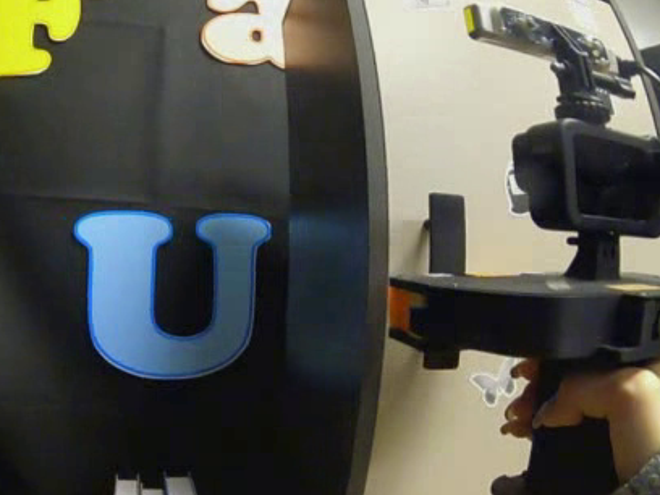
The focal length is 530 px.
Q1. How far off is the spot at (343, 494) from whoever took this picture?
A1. 392mm

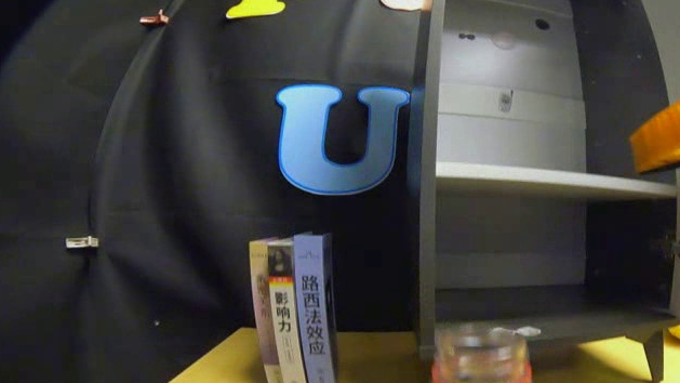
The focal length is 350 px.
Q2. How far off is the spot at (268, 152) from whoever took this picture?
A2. 797mm

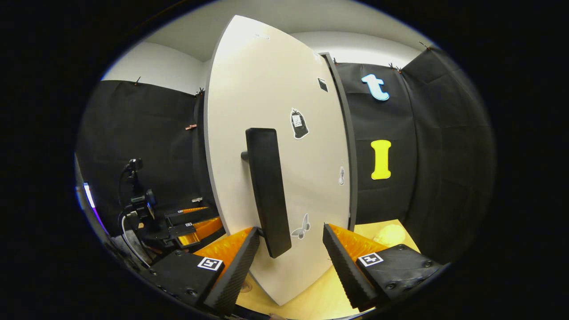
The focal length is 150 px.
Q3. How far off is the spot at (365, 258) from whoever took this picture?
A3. 62mm

